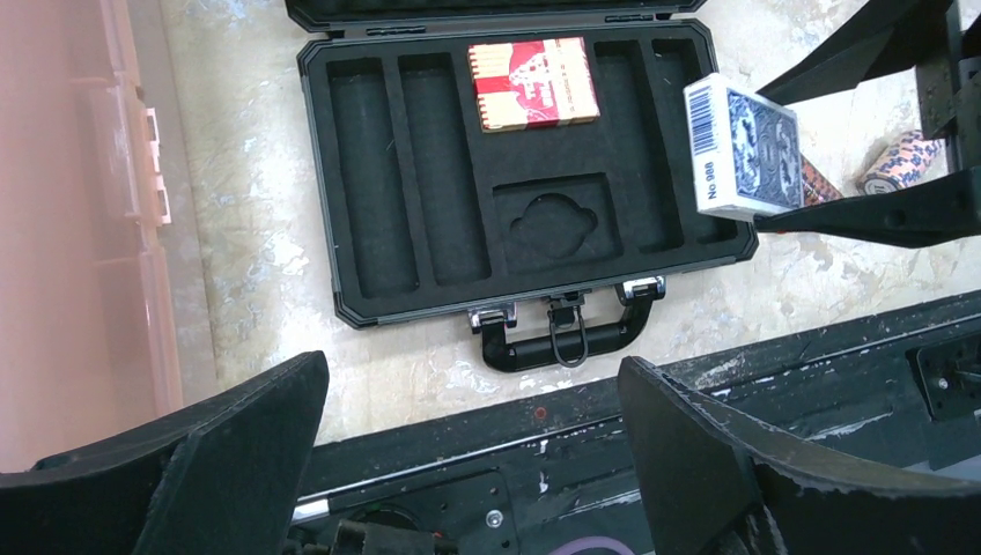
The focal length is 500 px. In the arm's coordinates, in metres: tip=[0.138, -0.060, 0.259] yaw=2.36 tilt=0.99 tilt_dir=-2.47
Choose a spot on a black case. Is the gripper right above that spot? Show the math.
Black case: at (481, 220)
Going straight down, the gripper lands at: (428, 353)
Error right in the picture ~ 0.033 m
Error up in the picture ~ 0.096 m
Picture right, in the arm's axes = (cos(yaw), sin(yaw)) = (cos(2.36), sin(2.36)) = (-0.710, 0.704)
Picture up, in the arm's axes = (-sin(yaw), cos(yaw)) = (-0.704, -0.710)
Move = error right * picture right + error up * picture up = 0.033 * (-0.710, 0.704) + 0.096 * (-0.704, -0.710) = (-0.091, -0.045) m
Goal = tip + move = (0.138, -0.060) + (-0.091, -0.045) = (0.047, -0.105) m
Length of the move = sqrt((-0.091)**2 + (-0.045)**2) = 0.102 m
Lined up (within 0.02 m)? 0.102 >= 0.02, so no
